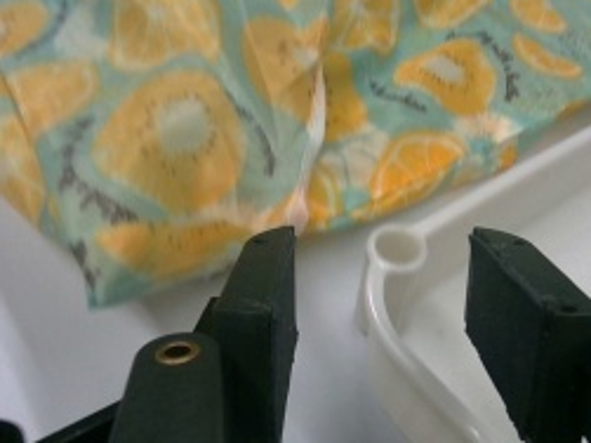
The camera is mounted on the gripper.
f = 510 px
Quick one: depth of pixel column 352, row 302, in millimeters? The depth is 171 millimeters.
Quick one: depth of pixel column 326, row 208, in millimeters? The depth is 173 millimeters.
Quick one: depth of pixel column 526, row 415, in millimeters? The depth is 73 millimeters.
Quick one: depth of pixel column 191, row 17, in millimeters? The depth is 176 millimeters.
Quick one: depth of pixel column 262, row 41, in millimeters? The depth is 170 millimeters.
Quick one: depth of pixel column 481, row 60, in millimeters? The depth is 226 millimeters.
